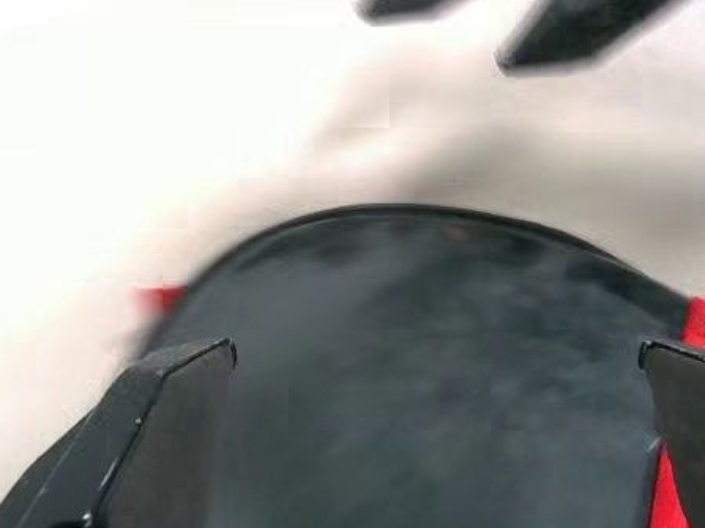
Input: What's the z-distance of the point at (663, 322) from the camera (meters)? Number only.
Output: 0.200
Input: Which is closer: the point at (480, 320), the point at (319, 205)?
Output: point at (480, 320)
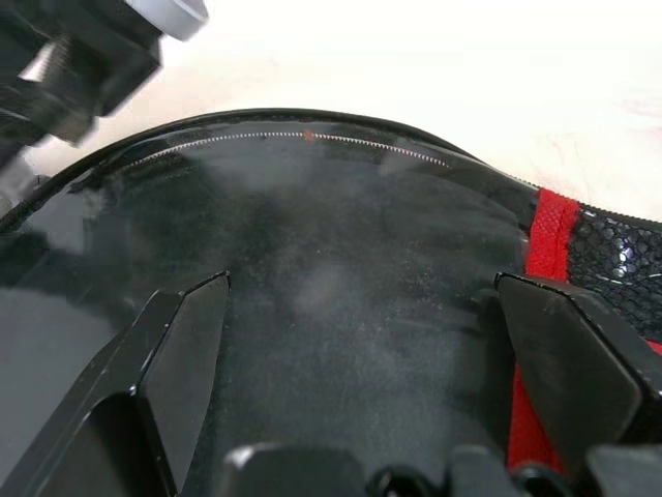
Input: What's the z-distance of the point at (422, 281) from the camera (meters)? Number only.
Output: 0.112
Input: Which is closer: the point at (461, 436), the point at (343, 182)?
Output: point at (461, 436)
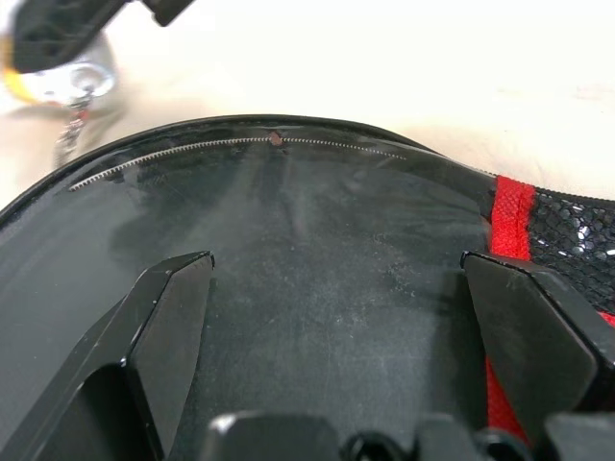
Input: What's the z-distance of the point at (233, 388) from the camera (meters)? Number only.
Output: 0.090
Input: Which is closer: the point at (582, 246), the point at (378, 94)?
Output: point at (582, 246)
